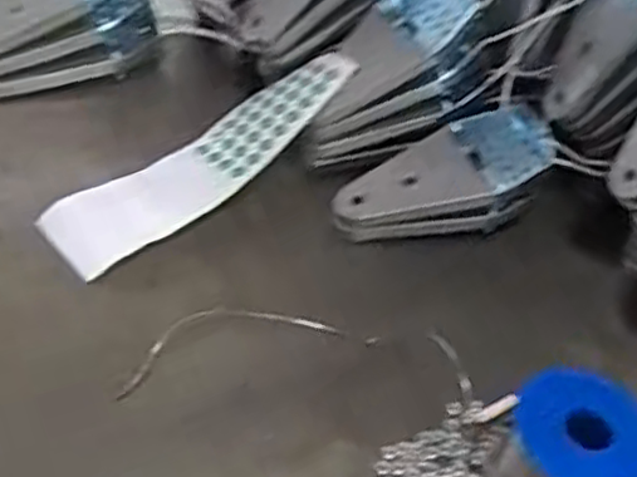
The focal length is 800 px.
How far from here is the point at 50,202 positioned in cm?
48.7

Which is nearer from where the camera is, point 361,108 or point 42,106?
point 361,108

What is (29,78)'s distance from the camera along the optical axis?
0.566 meters

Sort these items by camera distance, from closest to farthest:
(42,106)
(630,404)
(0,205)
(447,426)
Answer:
1. (630,404)
2. (447,426)
3. (0,205)
4. (42,106)

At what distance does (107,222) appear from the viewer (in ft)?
1.560

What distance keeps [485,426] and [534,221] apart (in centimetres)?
20.7

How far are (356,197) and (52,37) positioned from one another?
0.241 metres

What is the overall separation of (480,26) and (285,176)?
0.525ft

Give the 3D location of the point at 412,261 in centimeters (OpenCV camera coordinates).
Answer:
(6.4, 1.6, 53.6)

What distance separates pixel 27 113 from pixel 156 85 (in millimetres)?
92

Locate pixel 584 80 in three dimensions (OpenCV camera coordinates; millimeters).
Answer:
(170, -101, 502)

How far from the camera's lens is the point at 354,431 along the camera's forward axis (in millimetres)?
411

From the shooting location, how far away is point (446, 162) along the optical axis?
1.684 ft

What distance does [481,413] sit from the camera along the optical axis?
0.428 metres

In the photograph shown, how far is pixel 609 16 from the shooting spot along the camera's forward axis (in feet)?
1.558

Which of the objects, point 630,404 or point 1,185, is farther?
point 1,185

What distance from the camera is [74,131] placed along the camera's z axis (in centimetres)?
56.1

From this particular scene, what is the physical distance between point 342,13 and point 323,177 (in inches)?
4.59

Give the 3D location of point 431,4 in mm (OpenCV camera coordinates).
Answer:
(76, -157, 530)

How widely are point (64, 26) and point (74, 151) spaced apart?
9.0 cm

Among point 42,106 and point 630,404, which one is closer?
point 630,404

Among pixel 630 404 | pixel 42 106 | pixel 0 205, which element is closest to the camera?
pixel 630 404

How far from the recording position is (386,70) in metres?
0.515
